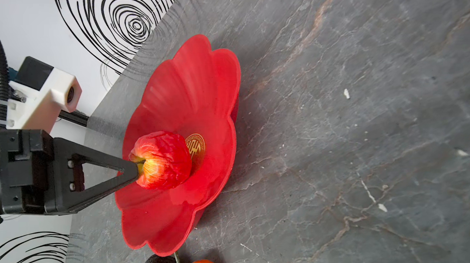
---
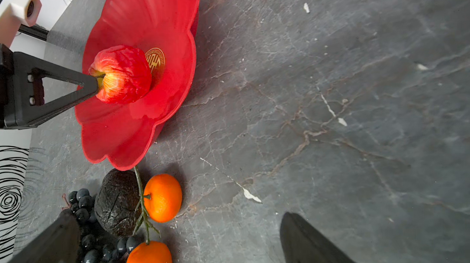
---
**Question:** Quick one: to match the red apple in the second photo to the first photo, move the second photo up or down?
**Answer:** down

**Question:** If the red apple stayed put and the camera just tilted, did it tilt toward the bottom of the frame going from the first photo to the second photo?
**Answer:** yes

